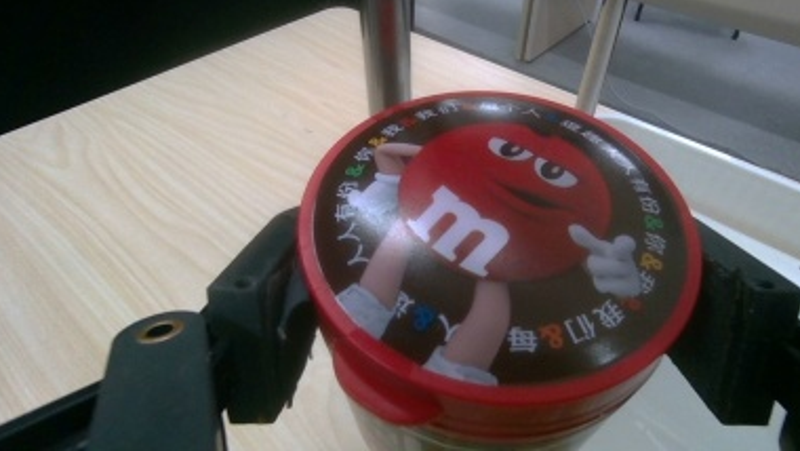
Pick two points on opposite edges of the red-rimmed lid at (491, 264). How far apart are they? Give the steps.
Actual size ~ 6.3 cm
Endpoints: (302, 264), (700, 264)
Size in pixels = 700 - 302 = 398 px
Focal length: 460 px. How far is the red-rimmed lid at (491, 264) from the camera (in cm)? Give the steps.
Depth = focal length * actual size / size in pixels = 460 * 6.3 / 398 = 7.3 cm
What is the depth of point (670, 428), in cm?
21.9
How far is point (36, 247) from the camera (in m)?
0.292
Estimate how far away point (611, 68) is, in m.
1.824
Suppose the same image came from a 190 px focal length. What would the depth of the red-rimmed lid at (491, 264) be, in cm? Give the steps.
Depth = focal length * actual size / size in pixels = 190 * 6.3 / 398 = 3.0 cm
